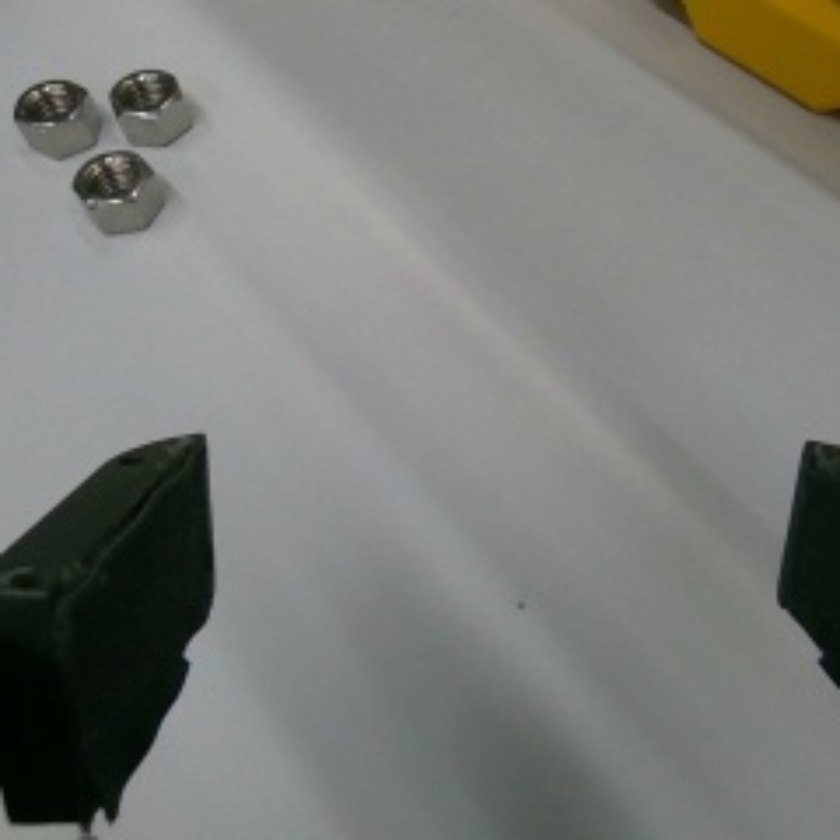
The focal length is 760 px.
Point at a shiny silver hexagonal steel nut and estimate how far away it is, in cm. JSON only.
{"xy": [54, 113], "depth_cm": 23.8}
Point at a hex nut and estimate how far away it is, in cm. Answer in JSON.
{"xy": [120, 187], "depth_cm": 22.6}
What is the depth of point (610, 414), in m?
0.183
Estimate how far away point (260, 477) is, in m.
0.179
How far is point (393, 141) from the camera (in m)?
0.232
